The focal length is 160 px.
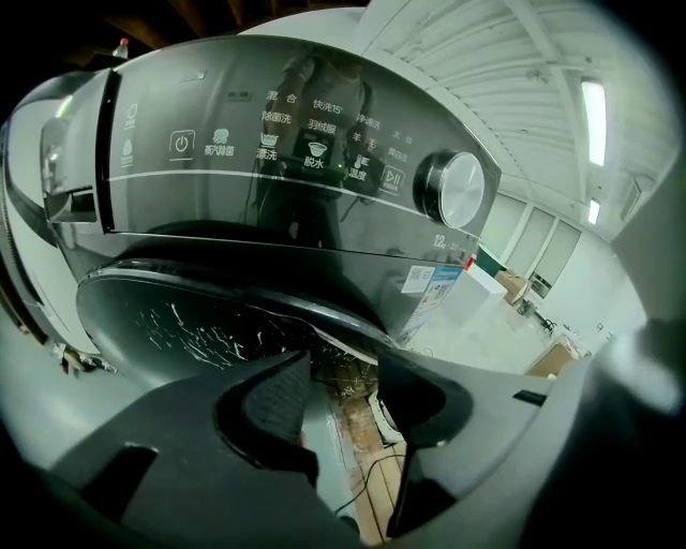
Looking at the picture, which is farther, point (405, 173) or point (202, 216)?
point (405, 173)

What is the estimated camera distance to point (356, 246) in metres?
0.135

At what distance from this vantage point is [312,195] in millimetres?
103

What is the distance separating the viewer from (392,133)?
0.304 feet

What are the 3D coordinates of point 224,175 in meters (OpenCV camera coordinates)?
(-0.076, -0.062, 0.081)

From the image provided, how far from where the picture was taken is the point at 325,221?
0.378 ft

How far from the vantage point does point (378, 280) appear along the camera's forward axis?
0.542 ft

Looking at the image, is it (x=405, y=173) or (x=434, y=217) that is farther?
(x=434, y=217)

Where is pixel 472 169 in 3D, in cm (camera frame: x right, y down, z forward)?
(12.2, -9.7, 11.4)

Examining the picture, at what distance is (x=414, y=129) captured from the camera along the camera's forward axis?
0.093 meters

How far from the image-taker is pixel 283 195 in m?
0.097

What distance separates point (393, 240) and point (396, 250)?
1.1 centimetres

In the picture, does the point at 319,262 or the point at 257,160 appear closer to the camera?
the point at 257,160

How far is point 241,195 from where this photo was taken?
0.294 feet

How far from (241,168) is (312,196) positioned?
0.050m

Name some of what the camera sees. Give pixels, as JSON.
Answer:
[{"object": "door", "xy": [192, 323]}]

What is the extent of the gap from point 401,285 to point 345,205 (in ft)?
0.382

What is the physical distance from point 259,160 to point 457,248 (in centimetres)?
22.4
